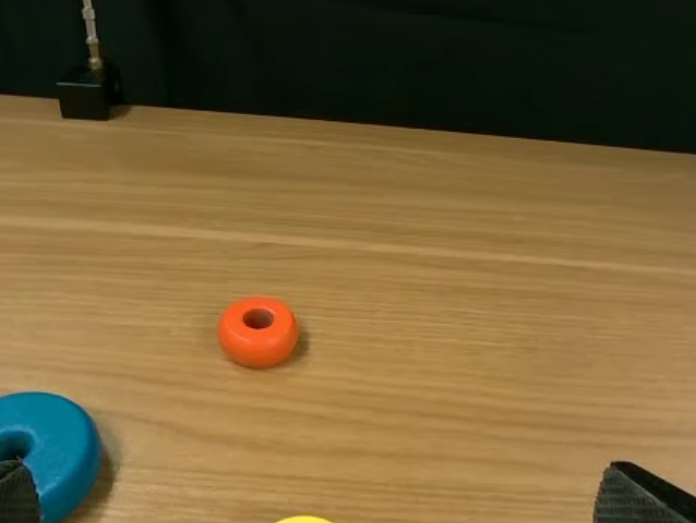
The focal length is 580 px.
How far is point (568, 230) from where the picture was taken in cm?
47.8

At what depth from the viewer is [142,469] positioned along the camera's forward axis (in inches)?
9.89

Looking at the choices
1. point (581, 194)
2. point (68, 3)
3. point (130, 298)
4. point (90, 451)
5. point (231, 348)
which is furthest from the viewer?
point (68, 3)

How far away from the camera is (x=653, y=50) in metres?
0.665

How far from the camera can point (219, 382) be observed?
0.983 feet

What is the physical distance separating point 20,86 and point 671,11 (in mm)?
755

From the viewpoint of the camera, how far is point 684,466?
0.951 ft

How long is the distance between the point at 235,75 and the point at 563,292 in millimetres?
479

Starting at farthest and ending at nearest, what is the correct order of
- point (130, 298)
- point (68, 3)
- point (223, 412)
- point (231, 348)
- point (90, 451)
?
point (68, 3) → point (130, 298) → point (231, 348) → point (223, 412) → point (90, 451)

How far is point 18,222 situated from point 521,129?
0.561m

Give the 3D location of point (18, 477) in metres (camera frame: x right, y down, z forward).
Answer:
(-0.051, 0.034, 0.086)

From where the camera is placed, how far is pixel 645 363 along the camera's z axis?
351mm

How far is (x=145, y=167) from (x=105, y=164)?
0.035 metres

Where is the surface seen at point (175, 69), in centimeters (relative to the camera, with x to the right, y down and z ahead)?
(-20.9, -23.3, 70.0)

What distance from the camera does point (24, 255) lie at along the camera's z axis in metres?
0.370

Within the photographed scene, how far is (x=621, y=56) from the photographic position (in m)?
0.669

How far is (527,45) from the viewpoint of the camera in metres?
0.668

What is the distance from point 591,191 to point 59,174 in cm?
46.4

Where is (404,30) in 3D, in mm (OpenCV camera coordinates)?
(63, -260, 667)

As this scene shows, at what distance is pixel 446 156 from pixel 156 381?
37.5 centimetres

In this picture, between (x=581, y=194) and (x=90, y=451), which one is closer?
(x=90, y=451)

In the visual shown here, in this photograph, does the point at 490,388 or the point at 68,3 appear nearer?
the point at 490,388

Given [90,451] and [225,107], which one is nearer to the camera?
[90,451]
